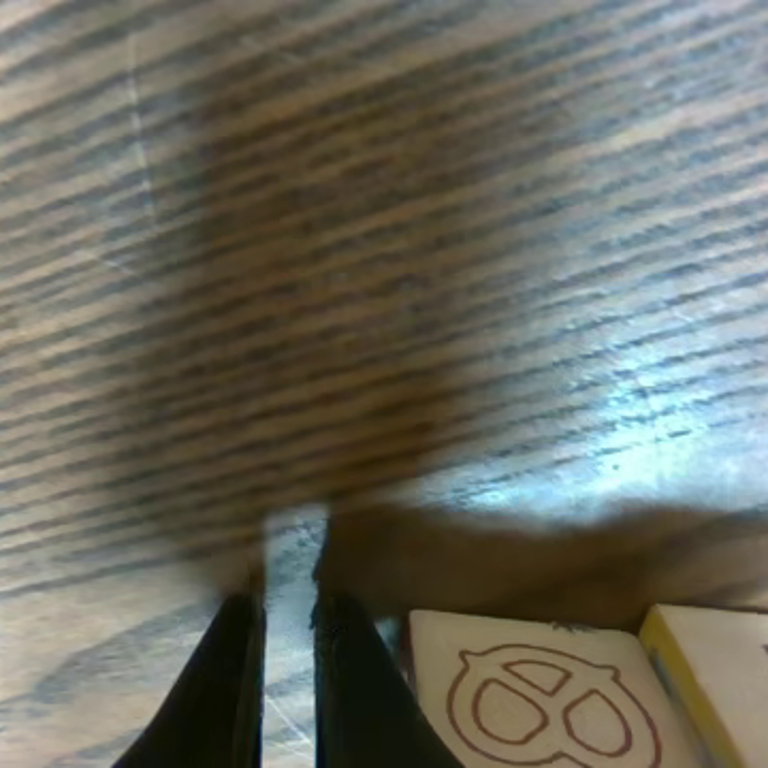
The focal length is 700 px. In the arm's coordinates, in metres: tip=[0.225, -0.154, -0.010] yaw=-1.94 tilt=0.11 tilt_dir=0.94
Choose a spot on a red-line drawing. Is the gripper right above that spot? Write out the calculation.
Red-line drawing: pixel (542, 675)
Spot straight below the gripper: (276, 620)
Gap right in the image ≈ 0.033 m
Gap up in the image ≈ 0.005 m (measured in the arm's xy plane; from this camera angle, the point appears below the landing spot)
Image right, in the arm's axes = (cos(yaw), sin(yaw)) = (cos(-1.94), sin(-1.94)) = (-0.361, -0.933)
Image up, in the arm's axes = (-sin(yaw), cos(yaw)) = (0.933, -0.361)
Move = gap right × image right + gap up × image up = 0.033 × (-0.361, -0.933) + 0.005 × (0.933, -0.361) = (-0.007, -0.033) m
Goal = tip + move = (0.225, -0.154) + (-0.007, -0.033) = (0.218, -0.187) m
Distance to move = √((-0.007)² + (-0.033)²) = 0.034 m
Lined up (within 0.02 m)? 0.034 ≥ 0.02, so no
